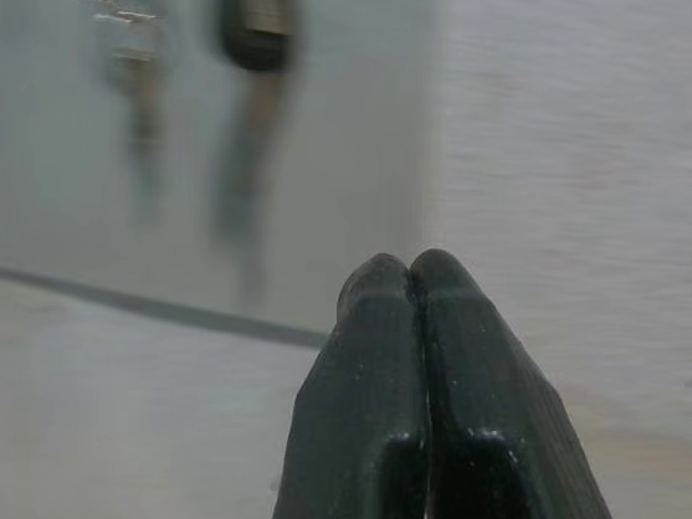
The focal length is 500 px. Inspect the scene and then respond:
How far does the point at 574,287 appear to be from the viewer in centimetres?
17.6

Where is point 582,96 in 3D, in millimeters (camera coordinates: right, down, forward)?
(77, -53, 158)

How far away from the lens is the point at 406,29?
0.170 metres

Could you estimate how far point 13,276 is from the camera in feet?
0.958

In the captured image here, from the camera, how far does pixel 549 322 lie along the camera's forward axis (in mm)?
183

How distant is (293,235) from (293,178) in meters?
0.024

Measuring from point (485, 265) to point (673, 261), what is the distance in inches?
2.45

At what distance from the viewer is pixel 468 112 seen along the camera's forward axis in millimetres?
172

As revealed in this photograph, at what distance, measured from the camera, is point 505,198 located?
176mm

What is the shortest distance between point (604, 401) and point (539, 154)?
9.6 centimetres

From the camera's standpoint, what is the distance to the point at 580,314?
0.585ft

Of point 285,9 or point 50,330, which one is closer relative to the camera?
point 285,9

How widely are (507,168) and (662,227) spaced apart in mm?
54

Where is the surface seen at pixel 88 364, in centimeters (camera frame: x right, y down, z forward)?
(-14.5, 5.9, 28.8)

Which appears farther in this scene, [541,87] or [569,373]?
[569,373]

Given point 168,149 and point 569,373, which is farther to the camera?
point 168,149

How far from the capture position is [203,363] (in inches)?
9.94

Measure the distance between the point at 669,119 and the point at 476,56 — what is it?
6.4 cm

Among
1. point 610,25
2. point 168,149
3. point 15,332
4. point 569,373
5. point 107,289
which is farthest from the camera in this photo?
point 15,332

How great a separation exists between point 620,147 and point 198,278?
0.182 meters

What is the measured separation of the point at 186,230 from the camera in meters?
0.229

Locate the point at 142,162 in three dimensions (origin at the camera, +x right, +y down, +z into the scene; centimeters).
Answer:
(-9.2, -4.4, 22.7)

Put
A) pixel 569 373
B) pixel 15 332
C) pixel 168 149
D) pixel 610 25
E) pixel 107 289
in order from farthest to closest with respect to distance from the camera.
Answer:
1. pixel 15 332
2. pixel 107 289
3. pixel 168 149
4. pixel 569 373
5. pixel 610 25
